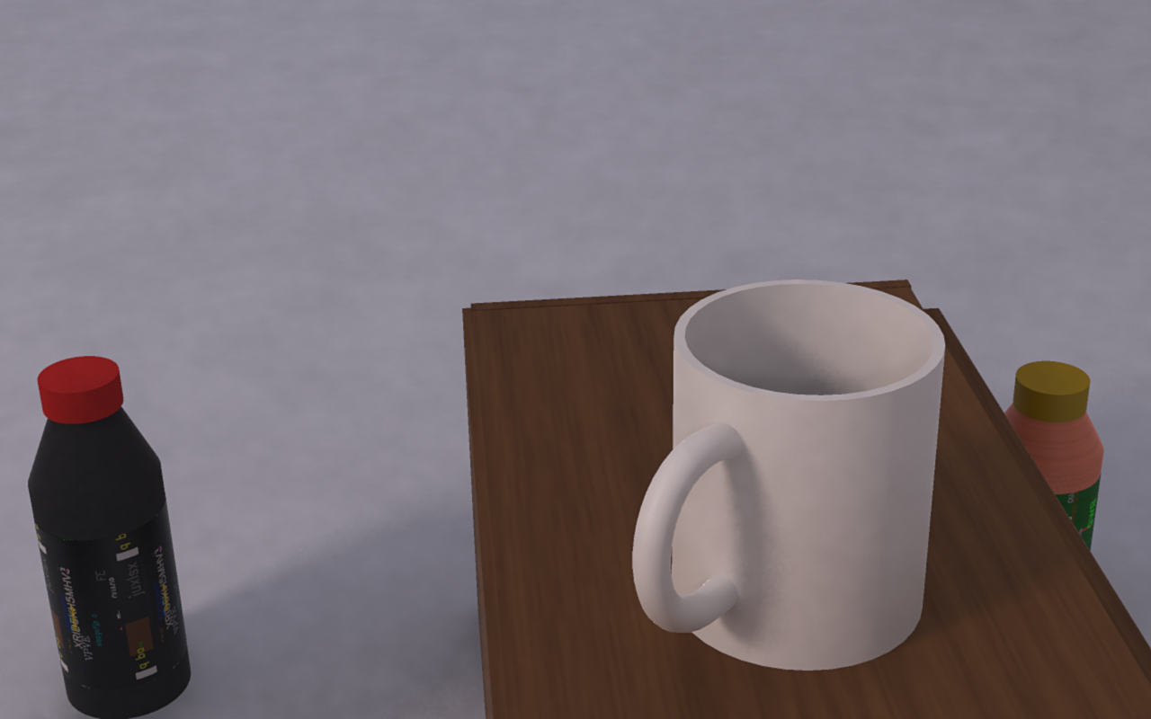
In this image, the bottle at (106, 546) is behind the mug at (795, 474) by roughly 0.21 m.
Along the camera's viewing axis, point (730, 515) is 0.49 m out.
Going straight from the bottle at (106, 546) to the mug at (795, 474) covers 0.32 m.
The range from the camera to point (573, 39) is 1.51 m.
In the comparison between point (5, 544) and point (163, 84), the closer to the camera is point (5, 544).
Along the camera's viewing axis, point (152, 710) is 0.72 m out.
